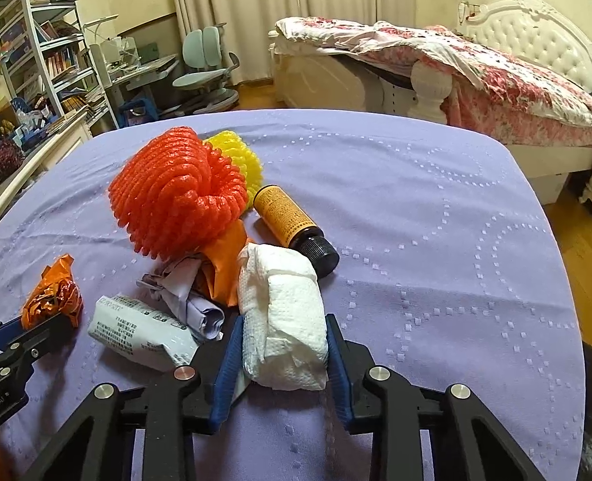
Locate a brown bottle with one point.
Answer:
(292,226)

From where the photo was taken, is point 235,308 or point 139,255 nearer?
point 235,308

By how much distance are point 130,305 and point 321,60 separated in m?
1.160

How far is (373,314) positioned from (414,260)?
0.045 metres

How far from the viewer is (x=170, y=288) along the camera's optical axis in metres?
0.112

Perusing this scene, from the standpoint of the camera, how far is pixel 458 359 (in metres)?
0.107

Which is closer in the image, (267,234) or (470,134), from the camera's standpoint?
(267,234)

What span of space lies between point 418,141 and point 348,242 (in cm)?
16.2

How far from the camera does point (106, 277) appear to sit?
167 millimetres

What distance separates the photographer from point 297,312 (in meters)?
0.099

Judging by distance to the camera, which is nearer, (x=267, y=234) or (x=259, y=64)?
(x=267, y=234)

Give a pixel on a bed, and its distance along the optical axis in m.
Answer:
(482, 71), 0.466 m

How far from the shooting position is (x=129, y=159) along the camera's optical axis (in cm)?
30.1

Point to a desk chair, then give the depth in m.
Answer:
(203,67), 1.936 m

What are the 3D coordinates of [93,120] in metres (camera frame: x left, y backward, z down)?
(1.220, -1.210, -0.758)

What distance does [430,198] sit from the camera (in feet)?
0.621

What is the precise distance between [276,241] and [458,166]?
18.3 cm

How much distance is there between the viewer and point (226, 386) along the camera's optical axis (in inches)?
2.94

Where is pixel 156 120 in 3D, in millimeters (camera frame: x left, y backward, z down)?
(977, -1632, -873)

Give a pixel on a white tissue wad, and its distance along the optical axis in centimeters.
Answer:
(283, 306), 9.9 centimeters

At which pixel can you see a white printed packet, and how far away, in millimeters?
(137, 332), 109 millimeters

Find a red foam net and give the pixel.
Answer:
[177,195]

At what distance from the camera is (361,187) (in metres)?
0.206
